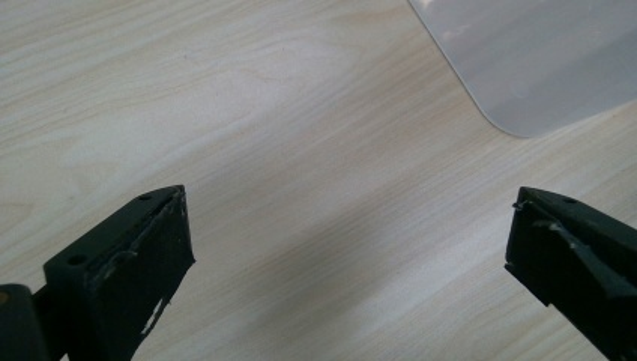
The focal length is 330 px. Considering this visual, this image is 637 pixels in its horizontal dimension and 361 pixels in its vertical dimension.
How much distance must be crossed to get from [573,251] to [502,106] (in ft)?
0.444

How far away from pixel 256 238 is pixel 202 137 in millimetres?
58

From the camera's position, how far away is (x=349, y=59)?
0.179m

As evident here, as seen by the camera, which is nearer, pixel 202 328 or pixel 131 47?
pixel 202 328

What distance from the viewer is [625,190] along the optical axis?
178mm

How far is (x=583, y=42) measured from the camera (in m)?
0.192

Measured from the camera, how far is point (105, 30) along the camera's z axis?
0.171 m

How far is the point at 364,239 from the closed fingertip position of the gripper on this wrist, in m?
0.056

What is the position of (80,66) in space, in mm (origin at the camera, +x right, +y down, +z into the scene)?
(-123, -59, 166)

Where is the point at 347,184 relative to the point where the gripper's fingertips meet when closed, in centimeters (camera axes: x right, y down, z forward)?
(0.5, -0.6, 5.3)

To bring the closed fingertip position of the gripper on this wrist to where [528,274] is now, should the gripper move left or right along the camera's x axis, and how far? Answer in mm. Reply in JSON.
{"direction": "right", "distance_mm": 45}

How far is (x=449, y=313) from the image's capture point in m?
0.160

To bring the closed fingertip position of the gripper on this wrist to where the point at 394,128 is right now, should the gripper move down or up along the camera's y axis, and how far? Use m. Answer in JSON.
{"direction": "up", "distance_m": 0.035}

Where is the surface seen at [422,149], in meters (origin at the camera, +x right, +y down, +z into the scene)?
(0.056, -0.017, 0.174)

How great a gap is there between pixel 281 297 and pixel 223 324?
29 mm

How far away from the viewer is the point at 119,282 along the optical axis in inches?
2.50

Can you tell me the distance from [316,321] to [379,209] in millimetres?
62

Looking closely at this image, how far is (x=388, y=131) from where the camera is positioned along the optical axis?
17.4cm

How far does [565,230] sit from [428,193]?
0.098 metres

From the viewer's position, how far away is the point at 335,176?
0.167 metres

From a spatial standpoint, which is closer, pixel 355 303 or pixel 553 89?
pixel 355 303

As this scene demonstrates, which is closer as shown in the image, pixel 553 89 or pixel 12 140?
pixel 12 140

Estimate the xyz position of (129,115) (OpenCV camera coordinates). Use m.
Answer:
(-0.095, -0.033, 0.164)

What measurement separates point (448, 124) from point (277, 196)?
10.0 centimetres

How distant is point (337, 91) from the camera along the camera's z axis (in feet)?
0.575
